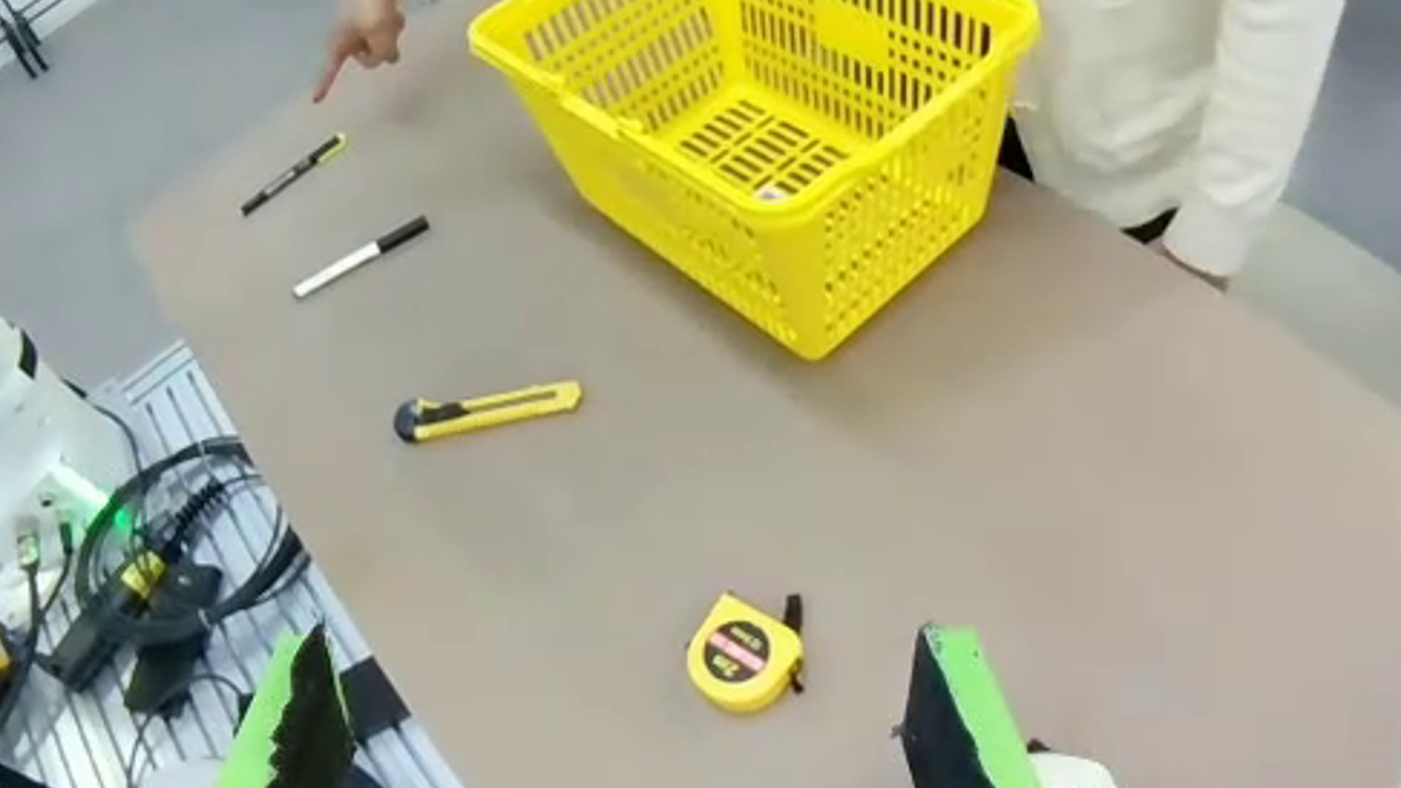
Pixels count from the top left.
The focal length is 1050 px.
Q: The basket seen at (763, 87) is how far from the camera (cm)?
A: ~90.1 centimetres
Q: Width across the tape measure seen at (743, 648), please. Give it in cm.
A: ~6.4 centimetres
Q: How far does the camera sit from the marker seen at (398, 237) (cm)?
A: ~91.6 centimetres
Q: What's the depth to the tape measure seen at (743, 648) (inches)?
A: ~22.6 inches
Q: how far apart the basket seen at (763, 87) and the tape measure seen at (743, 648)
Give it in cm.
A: ~51.6 centimetres
